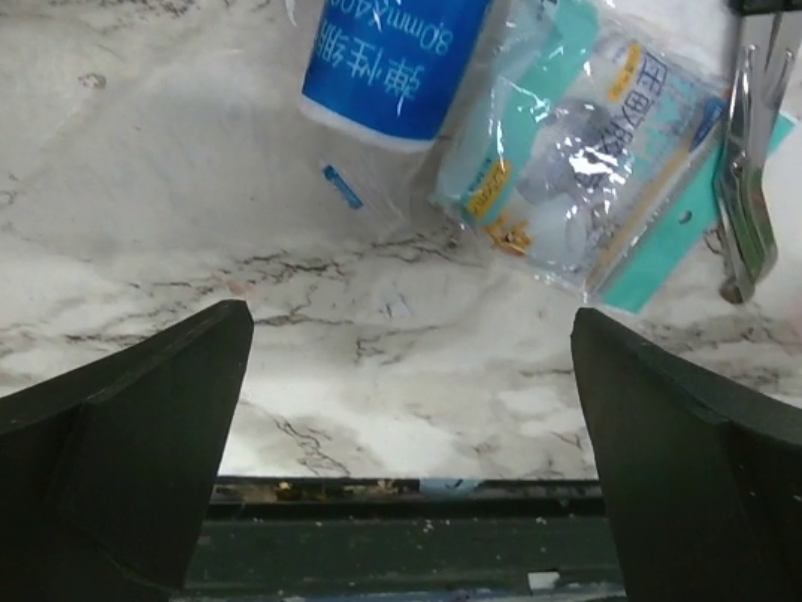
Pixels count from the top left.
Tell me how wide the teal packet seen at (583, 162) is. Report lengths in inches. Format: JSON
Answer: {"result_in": 2.6}
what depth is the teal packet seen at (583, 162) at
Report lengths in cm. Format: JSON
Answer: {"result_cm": 15.5}
